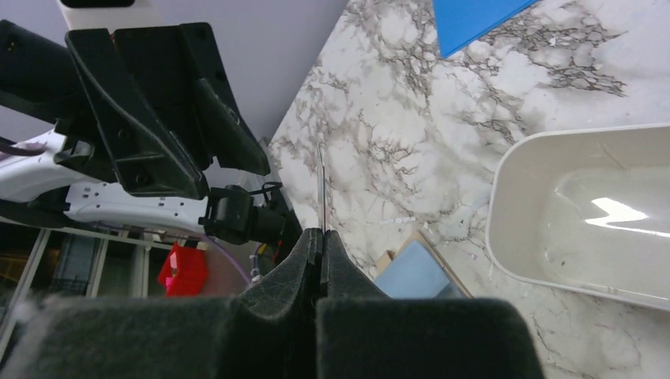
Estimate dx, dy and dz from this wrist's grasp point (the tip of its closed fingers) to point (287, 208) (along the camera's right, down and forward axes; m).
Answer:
(-0.087, 0.012, 0.501)

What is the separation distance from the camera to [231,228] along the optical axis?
542 millimetres

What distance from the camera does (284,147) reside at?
2.408 feet

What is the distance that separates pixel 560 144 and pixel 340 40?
0.52 m

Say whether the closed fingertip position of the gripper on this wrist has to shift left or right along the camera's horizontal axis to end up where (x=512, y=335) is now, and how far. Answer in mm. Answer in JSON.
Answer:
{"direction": "right", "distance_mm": 21}

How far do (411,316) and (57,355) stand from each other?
0.03 m

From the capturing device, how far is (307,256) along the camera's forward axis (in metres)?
0.11

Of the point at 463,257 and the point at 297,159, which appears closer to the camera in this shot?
the point at 463,257

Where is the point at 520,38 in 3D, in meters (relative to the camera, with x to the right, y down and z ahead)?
(0.193, -0.162, 0.357)

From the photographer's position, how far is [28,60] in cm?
24.0

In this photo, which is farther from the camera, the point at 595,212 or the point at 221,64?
the point at 595,212

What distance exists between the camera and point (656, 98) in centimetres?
25.5

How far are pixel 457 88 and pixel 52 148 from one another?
1.488 feet

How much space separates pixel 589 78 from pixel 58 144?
0.52m

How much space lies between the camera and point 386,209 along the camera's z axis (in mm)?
447

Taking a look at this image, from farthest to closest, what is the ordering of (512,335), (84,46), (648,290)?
1. (648,290)
2. (84,46)
3. (512,335)

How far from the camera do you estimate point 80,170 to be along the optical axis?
323 mm

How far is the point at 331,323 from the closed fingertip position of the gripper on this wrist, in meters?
0.12

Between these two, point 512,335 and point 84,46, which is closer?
point 512,335

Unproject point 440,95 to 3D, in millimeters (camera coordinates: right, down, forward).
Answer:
(129, -120, 424)

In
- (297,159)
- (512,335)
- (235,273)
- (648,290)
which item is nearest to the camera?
(512,335)

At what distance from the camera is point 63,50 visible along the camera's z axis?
0.849 ft

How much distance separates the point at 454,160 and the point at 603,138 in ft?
0.56

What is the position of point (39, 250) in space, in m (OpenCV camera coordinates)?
(-1.977, 0.394, 2.255)

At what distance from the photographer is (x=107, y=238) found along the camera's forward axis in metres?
2.51

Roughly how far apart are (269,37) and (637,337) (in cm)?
72.7

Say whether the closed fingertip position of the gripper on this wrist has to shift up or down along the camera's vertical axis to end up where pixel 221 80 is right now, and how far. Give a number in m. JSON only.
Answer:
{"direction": "up", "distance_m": 0.095}
